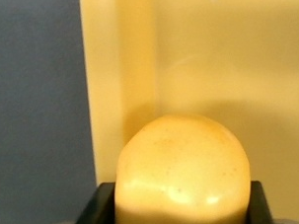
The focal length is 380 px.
distance camera pixel 209,23
I need it in mm. Roughly is fine. Spell it out.
one hundred sixty-nine millimetres

What's the depth of the potato seen at 182,168 in this frame in mm? Roughly is fine. Spell it out.
one hundred thirty-five millimetres

Need depth of pixel 122,122 from the camera. I need it in mm. Roughly is fine. Spell it out.
one hundred sixty-nine millimetres

Report the depth value at pixel 199,108. I need it in mm. Roughly is fine. Spell it out.
one hundred eighty-six millimetres

